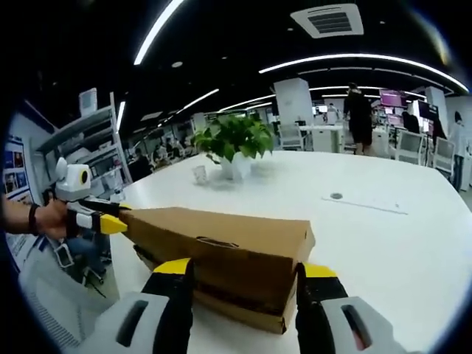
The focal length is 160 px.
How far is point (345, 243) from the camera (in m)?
0.26
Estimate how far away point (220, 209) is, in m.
0.50
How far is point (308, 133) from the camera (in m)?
3.08
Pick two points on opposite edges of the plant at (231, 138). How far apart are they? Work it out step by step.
Actual span ≈ 34.0 cm
Endpoints: (194, 144), (270, 132)
Apparent span = √((270 - 194)² + (144 - 132)²) = 77 px
